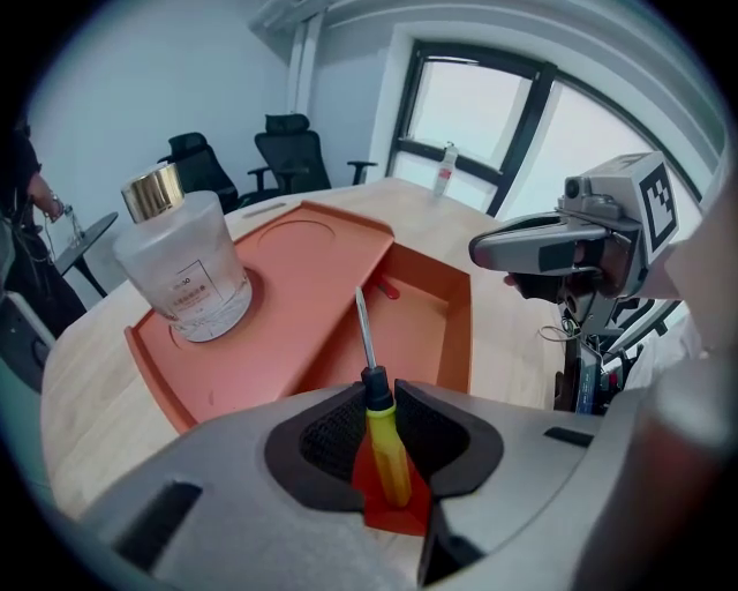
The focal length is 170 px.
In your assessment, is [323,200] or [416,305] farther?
[323,200]

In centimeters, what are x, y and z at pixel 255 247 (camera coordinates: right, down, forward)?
(-11.5, -4.7, 14.8)

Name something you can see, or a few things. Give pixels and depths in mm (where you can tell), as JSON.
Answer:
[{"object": "orange container tray", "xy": [302, 323], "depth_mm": 108}, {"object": "screwdriver", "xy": [388, 456]}, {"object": "gold cap", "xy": [153, 194]}]

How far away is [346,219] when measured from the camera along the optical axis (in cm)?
20.5

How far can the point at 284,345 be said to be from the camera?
0.314ft

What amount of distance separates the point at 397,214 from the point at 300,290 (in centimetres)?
38.4

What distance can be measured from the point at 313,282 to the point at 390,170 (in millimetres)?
1585

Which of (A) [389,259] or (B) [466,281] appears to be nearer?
(B) [466,281]

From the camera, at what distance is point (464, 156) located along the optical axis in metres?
0.942

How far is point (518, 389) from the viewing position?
16.6 centimetres

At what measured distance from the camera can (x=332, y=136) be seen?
1117 millimetres

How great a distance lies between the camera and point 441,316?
0.702 feet

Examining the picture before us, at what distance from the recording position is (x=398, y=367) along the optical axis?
162 mm

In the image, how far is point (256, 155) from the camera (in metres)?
1.217

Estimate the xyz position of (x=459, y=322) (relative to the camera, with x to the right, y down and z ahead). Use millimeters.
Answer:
(91, 28, 171)

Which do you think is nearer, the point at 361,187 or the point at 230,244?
the point at 230,244

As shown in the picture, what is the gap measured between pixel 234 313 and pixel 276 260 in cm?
6.5

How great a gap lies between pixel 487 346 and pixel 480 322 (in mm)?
40
